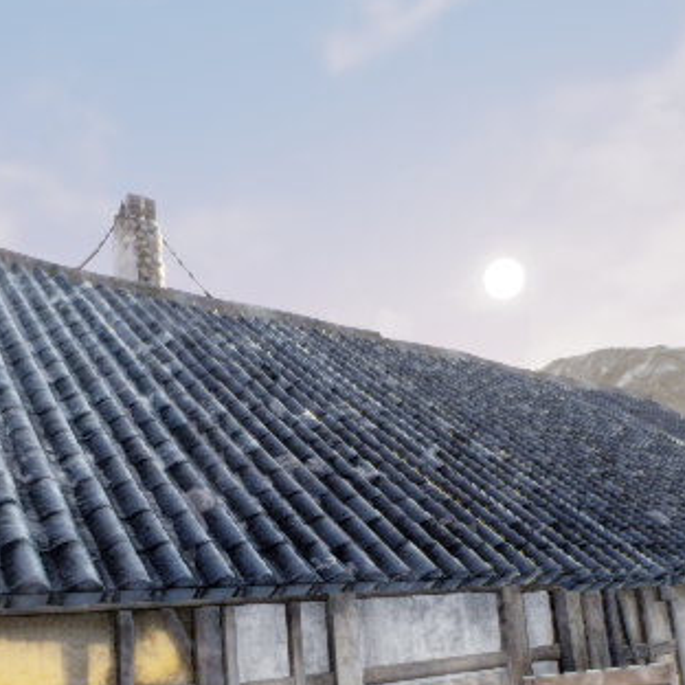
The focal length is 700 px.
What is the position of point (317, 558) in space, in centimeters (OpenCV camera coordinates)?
(-11, 97, 300)

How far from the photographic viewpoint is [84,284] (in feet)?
20.7

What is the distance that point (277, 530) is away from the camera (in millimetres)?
3194

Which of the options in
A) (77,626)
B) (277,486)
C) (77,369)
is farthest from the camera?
(77,369)

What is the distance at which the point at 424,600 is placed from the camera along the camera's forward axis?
4010 mm

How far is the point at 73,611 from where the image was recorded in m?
2.73

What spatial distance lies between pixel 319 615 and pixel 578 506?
235 cm

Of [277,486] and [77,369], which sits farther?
[77,369]

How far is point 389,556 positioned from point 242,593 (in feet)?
2.70

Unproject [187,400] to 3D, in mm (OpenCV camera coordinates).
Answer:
(-973, 378, 4320)

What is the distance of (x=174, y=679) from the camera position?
9.59ft

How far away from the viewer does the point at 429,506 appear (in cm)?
408

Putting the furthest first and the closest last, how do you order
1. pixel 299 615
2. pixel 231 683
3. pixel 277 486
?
pixel 277 486, pixel 299 615, pixel 231 683

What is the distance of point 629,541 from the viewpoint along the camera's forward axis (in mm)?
4683

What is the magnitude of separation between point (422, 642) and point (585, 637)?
156 centimetres

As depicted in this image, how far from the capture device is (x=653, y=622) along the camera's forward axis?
534 centimetres

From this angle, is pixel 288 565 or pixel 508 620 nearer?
pixel 288 565

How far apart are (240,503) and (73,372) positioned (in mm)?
1636

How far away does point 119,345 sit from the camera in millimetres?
4897

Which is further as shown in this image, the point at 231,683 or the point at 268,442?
the point at 268,442

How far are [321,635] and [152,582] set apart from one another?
1373mm

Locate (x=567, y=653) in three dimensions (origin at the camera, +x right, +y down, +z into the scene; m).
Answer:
(1.51, 2.10, 4.58)

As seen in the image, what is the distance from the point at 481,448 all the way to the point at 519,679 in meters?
1.88
